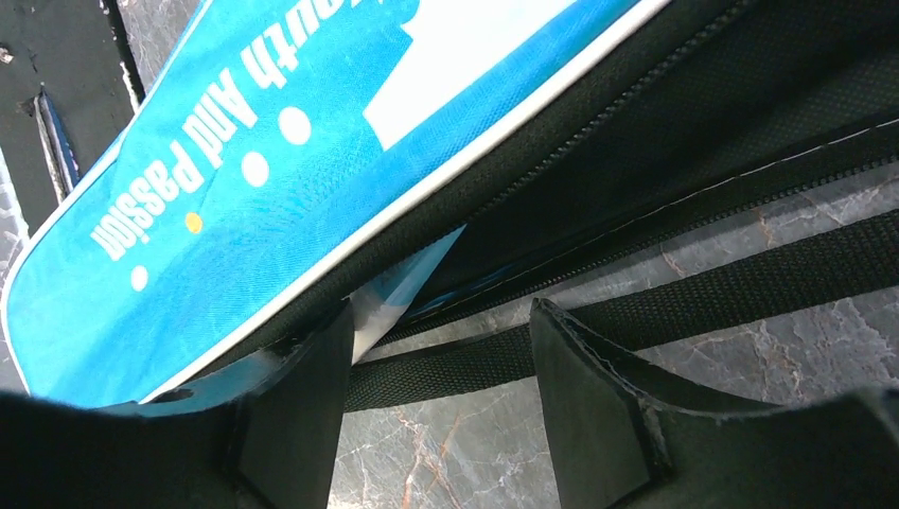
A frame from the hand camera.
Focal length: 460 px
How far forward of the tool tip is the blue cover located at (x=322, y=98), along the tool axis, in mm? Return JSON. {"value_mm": 37}
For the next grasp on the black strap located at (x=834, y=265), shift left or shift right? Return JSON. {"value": "right"}
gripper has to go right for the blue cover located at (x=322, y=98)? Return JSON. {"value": false}
